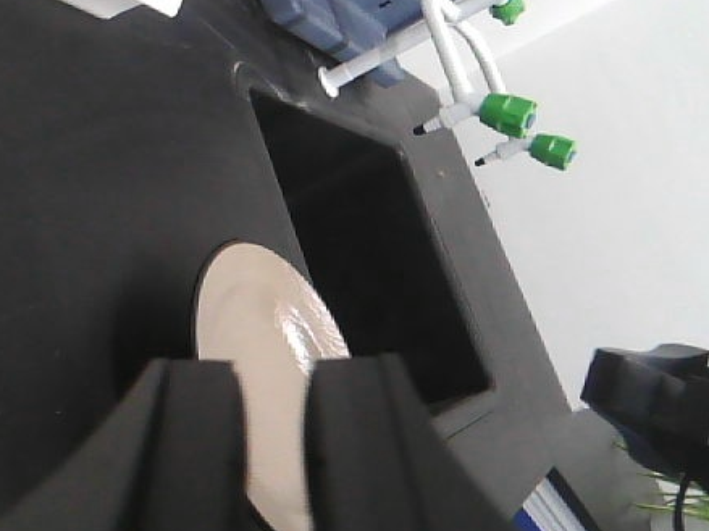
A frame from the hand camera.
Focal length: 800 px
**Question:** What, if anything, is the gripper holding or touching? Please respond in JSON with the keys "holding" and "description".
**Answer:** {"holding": false, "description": "The gripper does not appear to be holding anything; a pale oval object lies beyond its fingers."}

**Question:** The recessed black sink basin at pixel (372, 275) vs the spot at pixel (708, 33): is the first one farther from the camera? Answer in JSON.
**Answer:** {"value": false}

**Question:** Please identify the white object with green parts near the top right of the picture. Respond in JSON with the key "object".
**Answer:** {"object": "laboratory-style tap with green knobs"}

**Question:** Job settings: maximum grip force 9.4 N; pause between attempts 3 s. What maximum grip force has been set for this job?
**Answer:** 9.4 N

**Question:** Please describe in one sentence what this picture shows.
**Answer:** A tilted view of a dark laboratory-style worktop shows a recessed black sink, white taps with green knobs and a pale, shiny oval object, with dark gripper fingers in the foreground.

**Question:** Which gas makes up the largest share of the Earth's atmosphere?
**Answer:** Nitrogen

